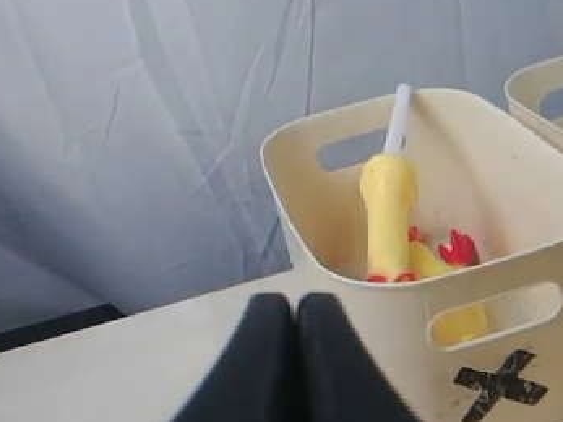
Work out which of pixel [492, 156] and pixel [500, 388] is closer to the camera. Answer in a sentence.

In the depth comparison of pixel [492, 156] and pixel [500, 388], the closer one is pixel [500, 388].

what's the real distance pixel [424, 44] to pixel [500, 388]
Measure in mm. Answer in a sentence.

The real-world distance between pixel [424, 44] and pixel [500, 388] is approximately 412 mm.

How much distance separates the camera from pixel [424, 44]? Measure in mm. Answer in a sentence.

The z-distance from the camera to pixel [424, 44] is 787 mm.

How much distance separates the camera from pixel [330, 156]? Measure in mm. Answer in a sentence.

Pixel [330, 156] lies at roughly 701 mm from the camera.

